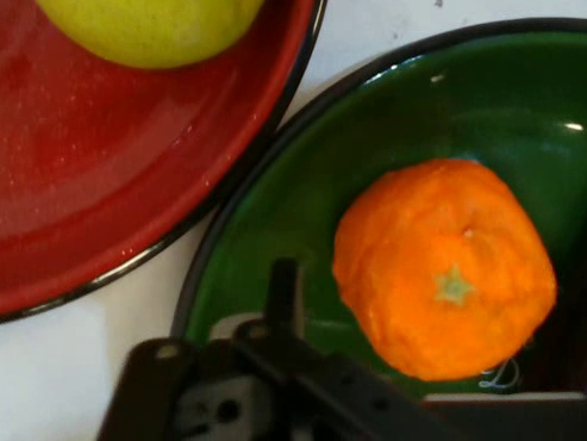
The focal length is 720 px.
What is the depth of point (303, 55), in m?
0.211
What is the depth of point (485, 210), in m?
0.195
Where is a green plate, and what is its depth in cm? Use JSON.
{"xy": [292, 213], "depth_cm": 22.9}
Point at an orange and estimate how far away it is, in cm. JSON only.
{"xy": [444, 268], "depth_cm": 19.2}
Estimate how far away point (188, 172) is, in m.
0.218
